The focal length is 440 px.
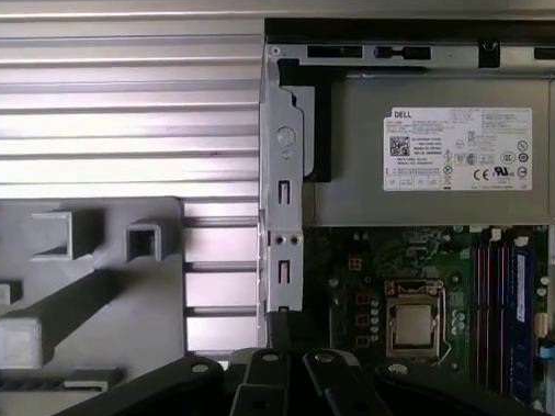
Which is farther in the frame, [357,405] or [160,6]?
[160,6]

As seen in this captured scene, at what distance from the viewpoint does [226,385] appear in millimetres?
109

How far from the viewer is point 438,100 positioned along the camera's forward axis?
225 mm

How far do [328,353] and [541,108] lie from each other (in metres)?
0.187

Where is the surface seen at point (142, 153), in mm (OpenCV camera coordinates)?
(-117, -47, 368)

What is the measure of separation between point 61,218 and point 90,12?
7.06 inches

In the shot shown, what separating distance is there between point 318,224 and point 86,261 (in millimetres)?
235

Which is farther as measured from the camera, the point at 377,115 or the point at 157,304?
the point at 157,304

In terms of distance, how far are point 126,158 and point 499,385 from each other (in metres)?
0.371

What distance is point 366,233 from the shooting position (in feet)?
1.215

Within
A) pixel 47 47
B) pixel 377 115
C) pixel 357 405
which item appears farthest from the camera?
pixel 47 47

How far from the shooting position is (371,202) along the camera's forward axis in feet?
0.739

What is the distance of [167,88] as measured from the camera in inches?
14.39

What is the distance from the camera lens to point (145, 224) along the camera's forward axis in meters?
0.331

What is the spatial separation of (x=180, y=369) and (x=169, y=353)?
29.0cm

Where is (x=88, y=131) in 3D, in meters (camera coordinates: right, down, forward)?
(-0.164, -0.067, 0.364)

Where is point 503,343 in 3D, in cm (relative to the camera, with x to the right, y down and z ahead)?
(18.9, 11.3, 37.4)

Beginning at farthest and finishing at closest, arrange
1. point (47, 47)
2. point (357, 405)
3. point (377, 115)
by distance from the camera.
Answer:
point (47, 47) > point (377, 115) > point (357, 405)

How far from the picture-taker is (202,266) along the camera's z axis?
1.242 feet

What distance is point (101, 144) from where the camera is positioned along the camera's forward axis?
0.366 m

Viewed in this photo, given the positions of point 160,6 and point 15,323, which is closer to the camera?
point 15,323

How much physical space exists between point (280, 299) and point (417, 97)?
12.3 centimetres

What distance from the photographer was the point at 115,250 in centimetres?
36.6
